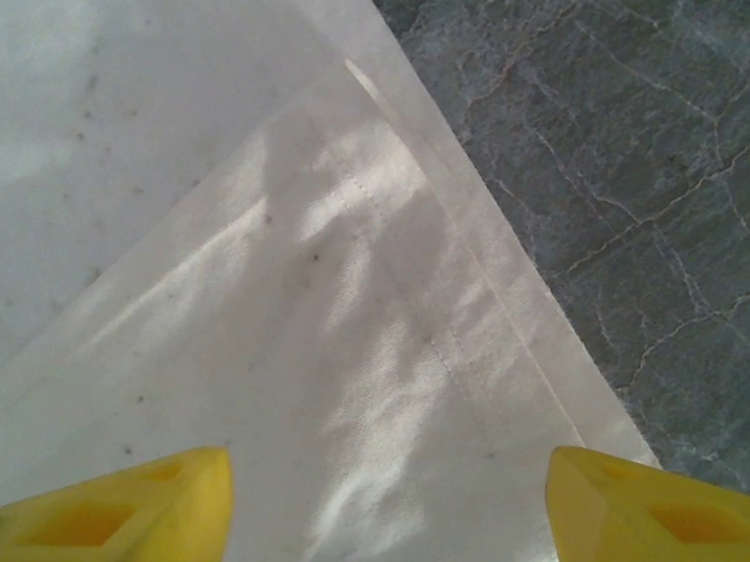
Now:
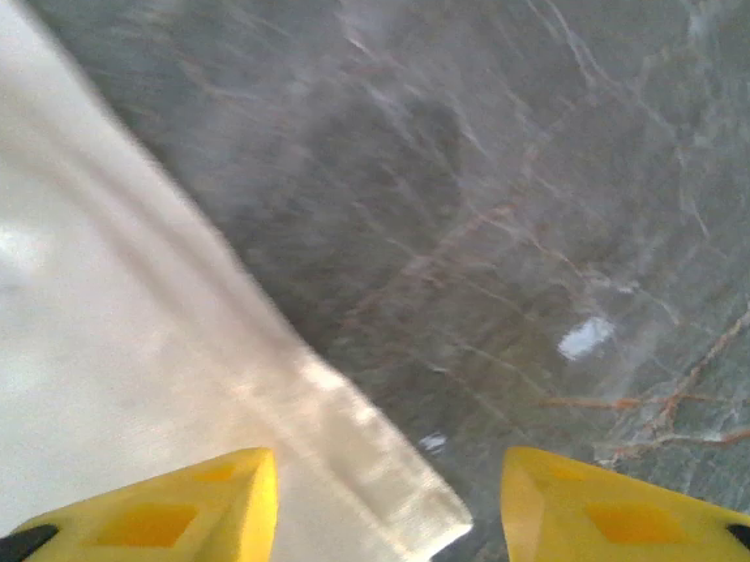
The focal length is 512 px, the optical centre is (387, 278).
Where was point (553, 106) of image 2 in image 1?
[668, 321]
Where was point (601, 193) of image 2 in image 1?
[696, 386]
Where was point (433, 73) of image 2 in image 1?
[585, 289]
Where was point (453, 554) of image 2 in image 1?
out of view
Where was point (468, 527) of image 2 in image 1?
out of view
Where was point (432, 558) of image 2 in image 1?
out of view
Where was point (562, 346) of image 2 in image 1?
hidden
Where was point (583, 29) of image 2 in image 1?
[695, 271]
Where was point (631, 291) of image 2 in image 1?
[711, 460]
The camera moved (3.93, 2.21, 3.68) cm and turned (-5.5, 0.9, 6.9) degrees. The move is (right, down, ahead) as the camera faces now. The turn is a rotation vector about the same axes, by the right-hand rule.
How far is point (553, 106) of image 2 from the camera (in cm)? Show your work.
In image 1: (668, 321)
Lens distortion: small
Without the rotation = (668, 321) rotated by (5.5, -0.9, -6.9) degrees = (658, 238)
Shift in y = 238 - 106 = 132 px
Pixels from centre = 238 - 278 = -40 px
Depth = (focal length × move down - pixels from centre × move ahead) / shift = (512 × 2.21 - (-40) × 3.68) / 132 = (1131.52 - (-147.2)) / 132 = 1278.72 / 132 = 9.7 cm
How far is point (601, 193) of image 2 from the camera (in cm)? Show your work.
In image 1: (696, 386)
Lens distortion: small
Without the rotation = (696, 386) rotated by (5.5, -0.9, -6.9) degrees = (689, 299)
Shift in y = 299 - 193 = 106 px
Pixels from centre = 299 - 278 = 21 px
Depth = (focal length × move down - pixels from centre × move ahead) / shift = (512 × 2.21 - 21 × 3.68) / 106 = (1131.52 - 77.28) / 106 = 1054.24 / 106 = 9.9 cm
